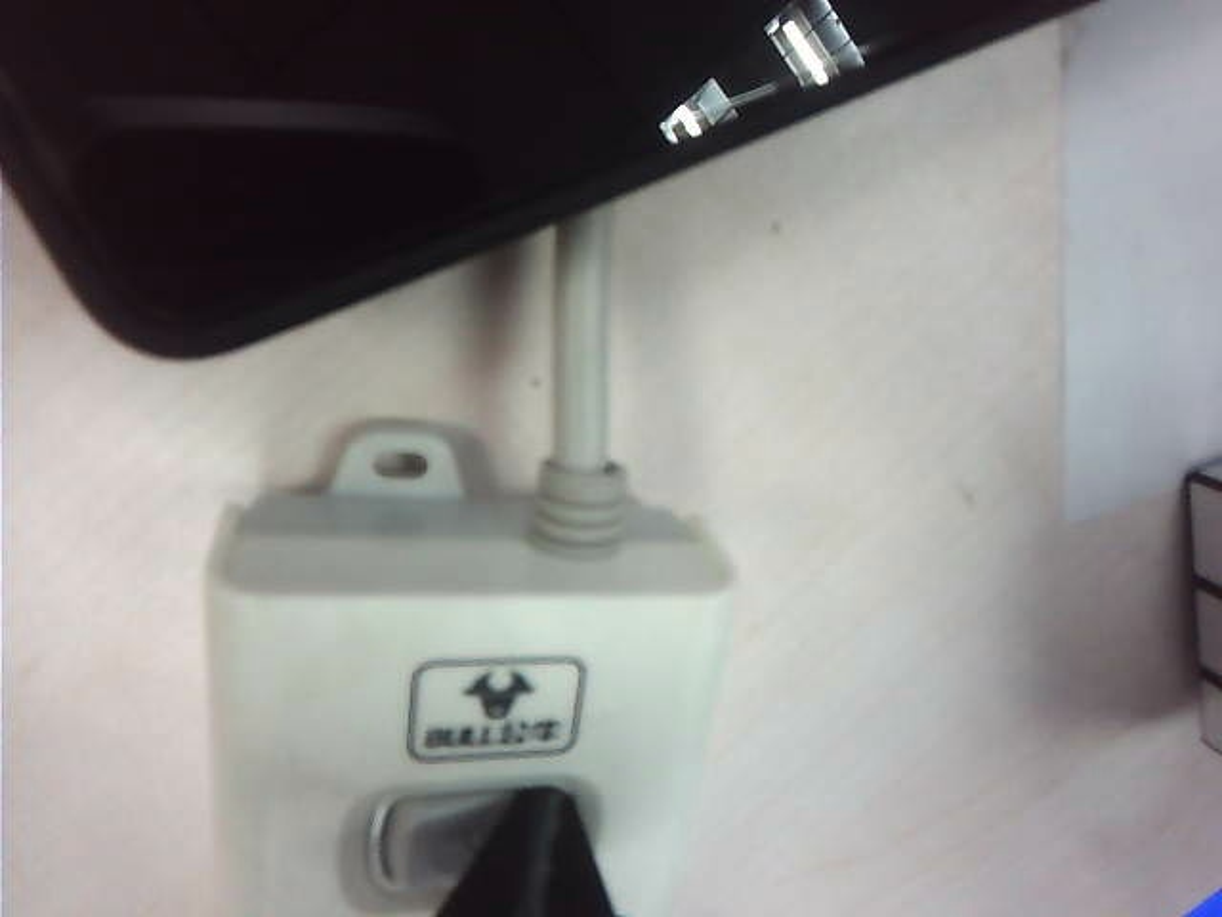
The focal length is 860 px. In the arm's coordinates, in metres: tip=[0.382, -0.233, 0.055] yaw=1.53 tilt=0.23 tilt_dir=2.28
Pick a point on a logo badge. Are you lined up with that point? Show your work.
Logo badge: at (497, 711)
Spot straight below the gripper: (540, 786)
Error right in the picture ≈ -0.004 m
Error up in the picture ≈ 0.011 m
Picture right, in the arm's axes = (cos(yaw), sin(yaw)) = (cos(1.53), sin(1.53)) = (0.041, 0.999)
Picture up, in the arm's axes = (-sin(yaw), cos(yaw)) = (-0.999, 0.041)
Move = error right × picture right + error up × picture up = -0.004 × (0.041, 0.999) + 0.011 × (-0.999, 0.041) = (-0.011, -0.004) m
Target = tip + move = (0.382, -0.233) + (-0.011, -0.004) = (0.371, -0.237) m
Length of the move = √((-0.011)² + (-0.004)²) = 0.012 m
Lined up (within 0.02 m)? 0.012 < 0.02, so yes
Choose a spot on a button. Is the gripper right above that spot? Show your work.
Button: at (413, 841)
Spot straight below the gripper: (540, 786)
Error right in the picture ≈ -0.014 m
Error up in the picture ≈ -0.004 m
Picture right, in the arm's axes = (cos(yaw), sin(yaw)) = (cos(1.53), sin(1.53)) = (0.041, 0.999)
Picture up, in the arm's axes = (-sin(yaw), cos(yaw)) = (-0.999, 0.041)
Move = error right × picture right + error up × picture up = -0.014 × (0.041, 0.999) + (-0.004) × (-0.999, 0.041) = (0.003, -0.014) m
Target = tip + move = (0.382, -0.233) + (0.003, -0.014) = (0.385, -0.247) m
Length of the move = √(0.003² + (-0.014)²) = 0.014 m
Lined up (within 0.02 m)? 0.014 < 0.02, so yes
